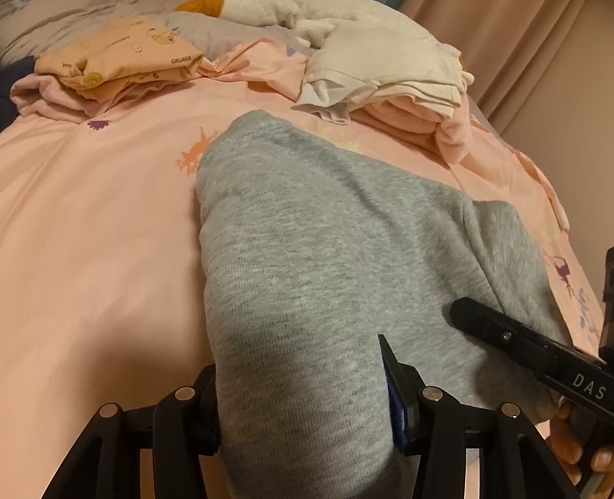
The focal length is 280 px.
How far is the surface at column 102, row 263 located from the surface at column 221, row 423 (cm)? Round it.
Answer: It comes to 12 cm.
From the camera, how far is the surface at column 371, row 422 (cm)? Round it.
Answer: Roughly 6 cm from the viewpoint.
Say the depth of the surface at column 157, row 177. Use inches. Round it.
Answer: Looks like 7 in.
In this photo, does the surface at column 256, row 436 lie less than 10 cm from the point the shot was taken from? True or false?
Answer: True.
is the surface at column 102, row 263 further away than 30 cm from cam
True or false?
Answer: False.
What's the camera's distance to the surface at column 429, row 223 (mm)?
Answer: Depth: 175 mm.
